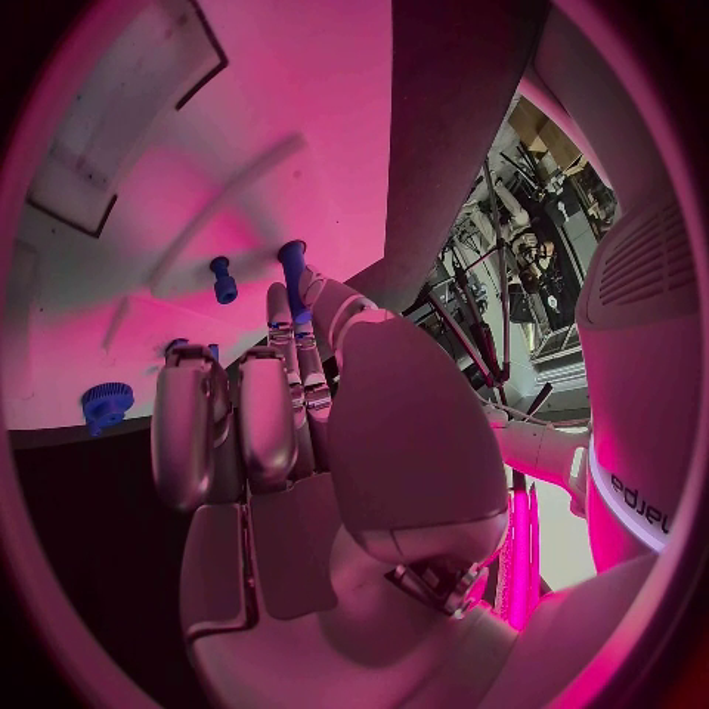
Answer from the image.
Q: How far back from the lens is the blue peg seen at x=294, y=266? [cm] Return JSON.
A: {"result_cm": 12.4}
